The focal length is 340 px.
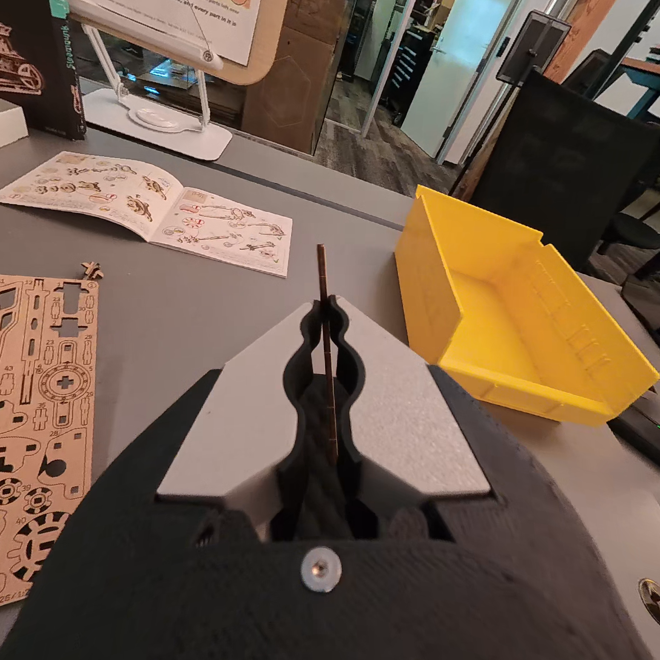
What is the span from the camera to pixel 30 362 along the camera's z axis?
0.671 ft

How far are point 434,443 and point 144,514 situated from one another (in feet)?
0.189

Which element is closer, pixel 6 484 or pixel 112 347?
pixel 6 484

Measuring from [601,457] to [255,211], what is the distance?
20.36 inches

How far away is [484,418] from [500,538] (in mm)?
27

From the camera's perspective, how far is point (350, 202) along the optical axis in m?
0.621

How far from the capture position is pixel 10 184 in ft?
1.175

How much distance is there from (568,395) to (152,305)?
41.1 centimetres

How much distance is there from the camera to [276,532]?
0.674ft

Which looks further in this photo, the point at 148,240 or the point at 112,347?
the point at 148,240

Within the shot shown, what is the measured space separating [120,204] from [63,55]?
0.197 metres

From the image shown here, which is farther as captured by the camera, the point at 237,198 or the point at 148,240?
the point at 237,198

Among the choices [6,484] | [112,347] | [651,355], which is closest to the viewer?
[6,484]

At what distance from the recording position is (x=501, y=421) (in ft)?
1.187

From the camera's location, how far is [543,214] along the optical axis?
922 millimetres

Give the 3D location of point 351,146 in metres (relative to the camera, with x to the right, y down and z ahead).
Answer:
(0.211, -1.811, 3.370)

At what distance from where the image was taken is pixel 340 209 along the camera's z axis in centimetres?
59.1

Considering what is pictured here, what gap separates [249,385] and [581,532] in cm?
7.3

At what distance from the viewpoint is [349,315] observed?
118mm

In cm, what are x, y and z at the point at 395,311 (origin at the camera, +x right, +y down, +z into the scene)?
(8.2, -2.5, 43.7)

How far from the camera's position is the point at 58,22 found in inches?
14.60

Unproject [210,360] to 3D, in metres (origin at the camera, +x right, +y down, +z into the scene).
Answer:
(-0.104, 0.026, 0.294)

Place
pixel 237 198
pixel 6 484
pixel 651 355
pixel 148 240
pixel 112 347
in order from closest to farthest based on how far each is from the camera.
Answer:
pixel 6 484 → pixel 112 347 → pixel 148 240 → pixel 237 198 → pixel 651 355
